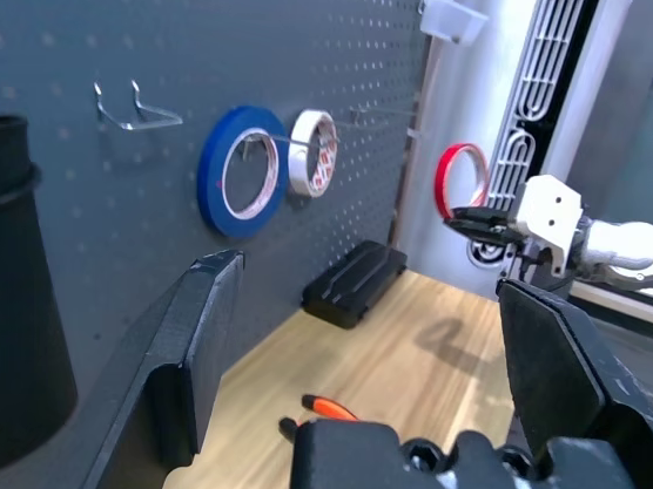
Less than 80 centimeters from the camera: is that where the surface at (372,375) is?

yes

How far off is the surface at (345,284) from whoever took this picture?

62.1 centimeters

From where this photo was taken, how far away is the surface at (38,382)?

17.8 centimeters

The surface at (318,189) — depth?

50.5 centimeters

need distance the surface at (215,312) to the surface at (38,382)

11.9 centimeters

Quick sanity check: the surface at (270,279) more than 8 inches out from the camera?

yes

